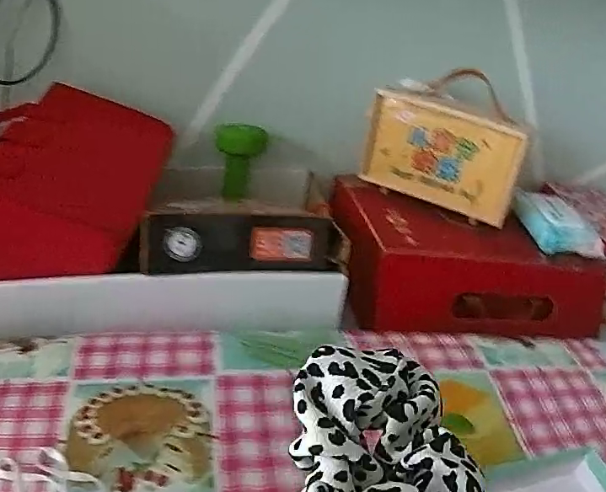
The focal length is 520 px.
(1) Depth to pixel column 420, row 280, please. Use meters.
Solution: Approx. 0.561 m
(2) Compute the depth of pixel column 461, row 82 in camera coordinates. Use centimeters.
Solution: Approx. 70.4 cm
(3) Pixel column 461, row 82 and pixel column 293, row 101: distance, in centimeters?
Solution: Approx. 23.8 cm
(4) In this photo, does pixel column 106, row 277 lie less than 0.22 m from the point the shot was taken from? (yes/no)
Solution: No
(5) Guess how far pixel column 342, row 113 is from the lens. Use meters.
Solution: Approx. 0.748 m
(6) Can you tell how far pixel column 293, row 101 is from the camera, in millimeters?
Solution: Approx. 733 mm
